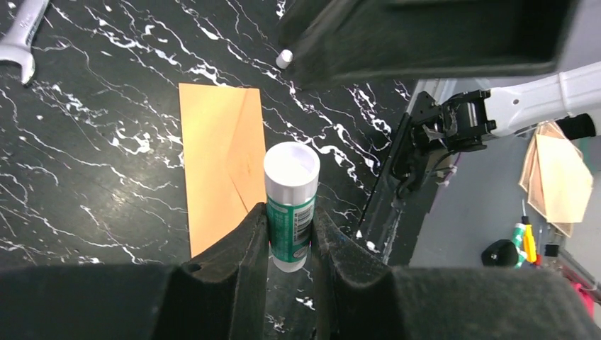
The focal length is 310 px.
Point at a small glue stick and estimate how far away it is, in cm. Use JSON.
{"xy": [290, 162], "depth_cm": 10.9}
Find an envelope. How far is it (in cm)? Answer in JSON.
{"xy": [222, 117], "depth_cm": 40.8}
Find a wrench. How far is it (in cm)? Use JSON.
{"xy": [15, 42], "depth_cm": 31.8}
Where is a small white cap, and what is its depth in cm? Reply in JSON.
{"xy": [284, 58], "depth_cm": 45.1}
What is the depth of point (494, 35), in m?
0.099
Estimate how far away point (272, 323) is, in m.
0.396
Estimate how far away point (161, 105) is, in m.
0.378
